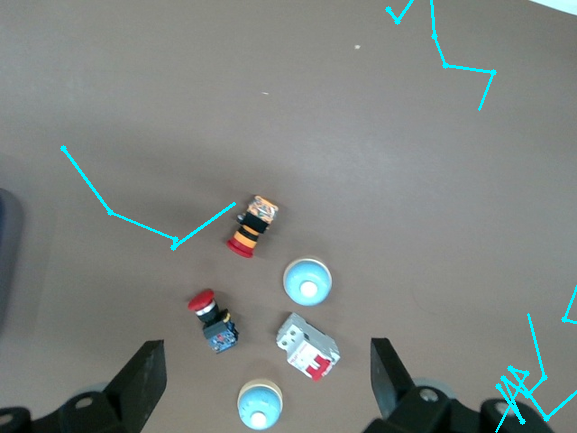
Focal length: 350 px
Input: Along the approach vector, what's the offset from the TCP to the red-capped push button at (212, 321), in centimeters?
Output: 29 centimetres
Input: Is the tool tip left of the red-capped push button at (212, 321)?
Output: no
